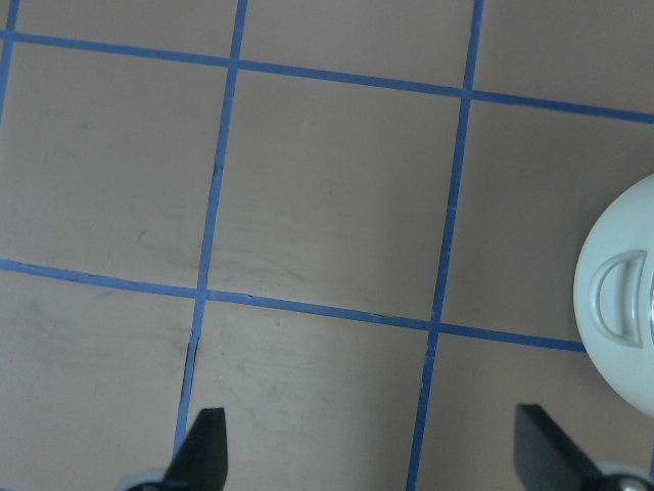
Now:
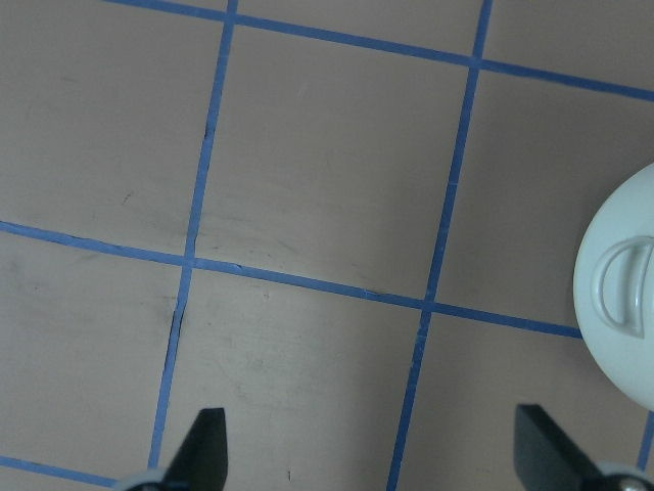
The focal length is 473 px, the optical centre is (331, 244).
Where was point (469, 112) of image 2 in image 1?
[463, 139]
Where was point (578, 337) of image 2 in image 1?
[583, 351]
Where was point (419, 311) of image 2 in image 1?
[426, 332]
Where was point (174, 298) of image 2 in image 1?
[188, 329]
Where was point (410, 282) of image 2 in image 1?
[415, 305]
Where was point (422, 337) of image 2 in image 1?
[430, 357]
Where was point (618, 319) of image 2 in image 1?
[617, 331]
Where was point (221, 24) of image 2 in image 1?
[225, 69]
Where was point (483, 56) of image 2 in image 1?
[474, 88]
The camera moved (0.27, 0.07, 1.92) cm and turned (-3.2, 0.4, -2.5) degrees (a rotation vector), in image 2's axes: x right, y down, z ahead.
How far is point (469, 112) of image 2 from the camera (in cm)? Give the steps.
In image 1: (463, 139)
Lens distortion: small
Corrected for the turn = (463, 139) rotated by (3.2, -0.4, 2.5) degrees = (466, 117)
Shift in y = 117 - 112 = 5 px, too small to triangulate
Estimated depth ≈ 45.4 cm
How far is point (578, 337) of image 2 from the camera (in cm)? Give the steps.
In image 1: (583, 351)
Lens distortion: small
Corrected for the turn = (583, 351) rotated by (3.2, -0.4, 2.5) degrees = (572, 334)
Shift in x = 572 - 578 = -6 px, too small to triangulate
Estimated depth ≈ 46.1 cm
